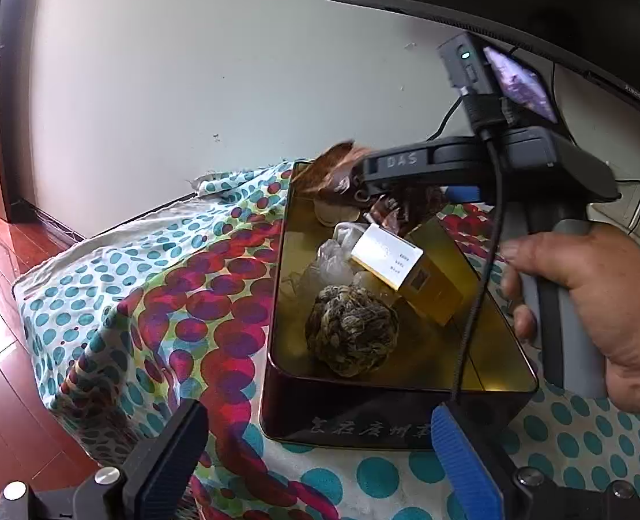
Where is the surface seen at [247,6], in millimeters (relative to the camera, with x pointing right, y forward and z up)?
(-146, 585, 532)

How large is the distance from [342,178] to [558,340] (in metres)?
0.206

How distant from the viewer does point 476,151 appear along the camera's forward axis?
0.161m

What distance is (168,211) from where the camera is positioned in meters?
0.692

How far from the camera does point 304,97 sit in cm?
62.3

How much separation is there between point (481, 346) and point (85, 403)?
40.3 cm

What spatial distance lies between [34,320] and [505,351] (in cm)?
54.4

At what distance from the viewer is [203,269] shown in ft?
0.957

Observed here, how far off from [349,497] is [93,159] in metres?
1.231

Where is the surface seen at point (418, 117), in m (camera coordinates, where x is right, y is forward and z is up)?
(0.163, 0.550, 0.243)

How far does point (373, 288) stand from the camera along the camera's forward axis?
0.225 metres

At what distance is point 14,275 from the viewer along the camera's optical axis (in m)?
1.075

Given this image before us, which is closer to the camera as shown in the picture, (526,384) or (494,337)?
(526,384)

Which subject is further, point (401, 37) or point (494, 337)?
point (401, 37)

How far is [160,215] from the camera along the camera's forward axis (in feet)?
2.223

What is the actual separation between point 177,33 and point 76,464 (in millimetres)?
1029

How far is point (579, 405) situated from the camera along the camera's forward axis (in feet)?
0.756

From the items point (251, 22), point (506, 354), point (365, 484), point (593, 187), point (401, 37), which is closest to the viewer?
point (593, 187)

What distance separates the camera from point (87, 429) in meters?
0.354

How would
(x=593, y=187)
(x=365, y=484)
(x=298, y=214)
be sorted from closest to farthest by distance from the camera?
1. (x=593, y=187)
2. (x=365, y=484)
3. (x=298, y=214)

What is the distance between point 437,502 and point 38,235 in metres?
1.884

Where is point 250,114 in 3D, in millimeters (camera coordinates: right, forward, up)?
(-141, 684, 305)

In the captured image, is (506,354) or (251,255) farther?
(251,255)
